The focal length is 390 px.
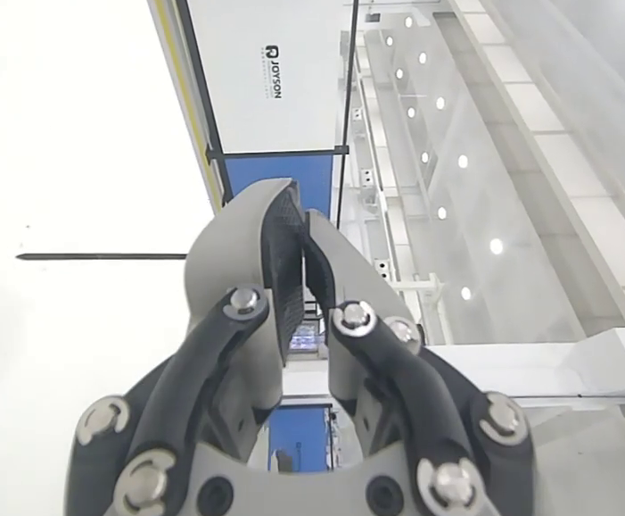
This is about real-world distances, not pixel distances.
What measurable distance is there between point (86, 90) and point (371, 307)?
0.25 m

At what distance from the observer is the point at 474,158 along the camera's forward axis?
14.999 ft

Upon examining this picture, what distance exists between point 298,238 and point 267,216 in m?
0.02

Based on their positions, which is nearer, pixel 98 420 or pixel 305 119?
pixel 98 420

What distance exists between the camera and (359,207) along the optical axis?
5.14 metres

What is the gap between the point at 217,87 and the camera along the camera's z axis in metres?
1.92

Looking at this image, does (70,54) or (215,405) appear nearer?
(215,405)

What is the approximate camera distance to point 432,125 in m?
5.05

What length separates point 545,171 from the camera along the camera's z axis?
373.5 centimetres

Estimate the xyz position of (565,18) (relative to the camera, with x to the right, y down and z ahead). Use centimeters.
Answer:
(261.2, -250.9, 384.8)

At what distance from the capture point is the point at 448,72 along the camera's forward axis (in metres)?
4.96

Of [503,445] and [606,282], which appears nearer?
[503,445]

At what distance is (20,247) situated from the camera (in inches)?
8.02

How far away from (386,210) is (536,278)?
1.89m

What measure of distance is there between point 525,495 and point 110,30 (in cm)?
33.6

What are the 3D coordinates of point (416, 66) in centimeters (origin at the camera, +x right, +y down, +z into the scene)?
(147.7, -275.3, 528.9)

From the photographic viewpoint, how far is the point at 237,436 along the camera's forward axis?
0.09 metres
